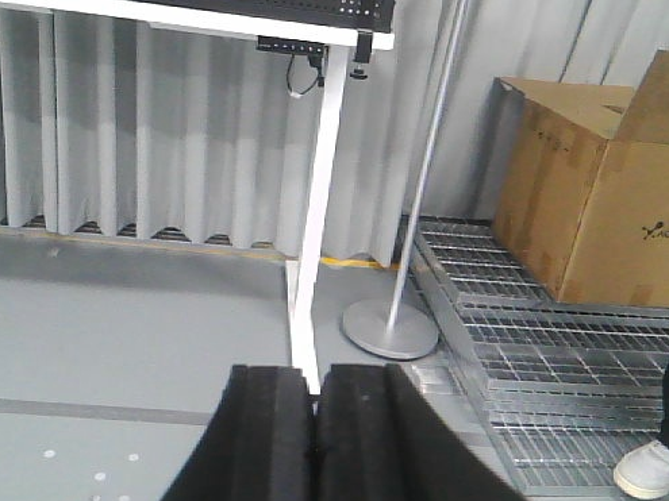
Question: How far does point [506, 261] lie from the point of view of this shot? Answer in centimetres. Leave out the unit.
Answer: 199.8

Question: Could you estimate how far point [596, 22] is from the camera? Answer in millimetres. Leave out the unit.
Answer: 2149

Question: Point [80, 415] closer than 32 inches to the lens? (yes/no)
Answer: No

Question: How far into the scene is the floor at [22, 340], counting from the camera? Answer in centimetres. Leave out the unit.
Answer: 164.1

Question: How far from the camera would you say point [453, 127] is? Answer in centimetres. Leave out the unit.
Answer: 225.6

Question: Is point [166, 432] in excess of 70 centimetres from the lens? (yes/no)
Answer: Yes

